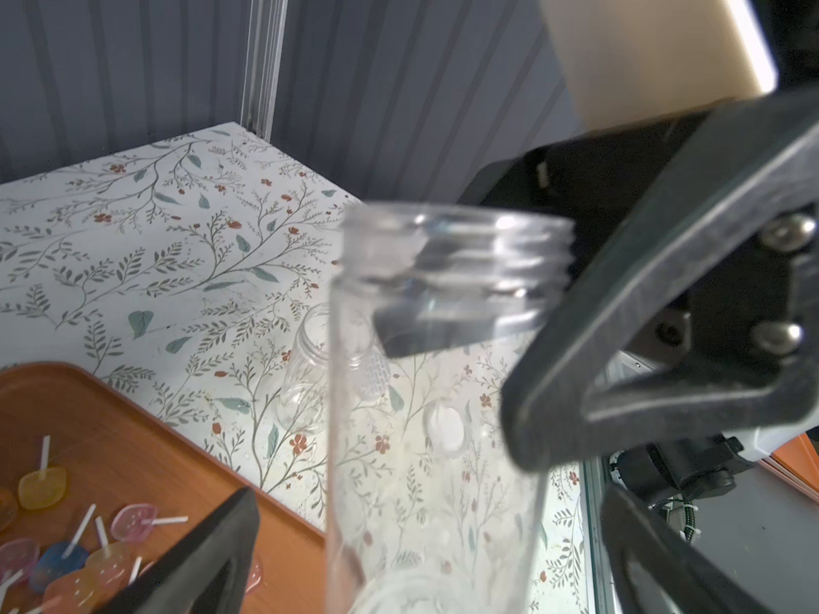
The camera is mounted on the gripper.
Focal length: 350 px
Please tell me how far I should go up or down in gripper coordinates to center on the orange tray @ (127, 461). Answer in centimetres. It's 11.9 centimetres down in the gripper's frame.
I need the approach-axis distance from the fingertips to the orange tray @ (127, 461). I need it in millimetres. 113 millimetres or so.
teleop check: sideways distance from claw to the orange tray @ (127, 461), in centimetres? Estimate: 21.7 centimetres to the left.
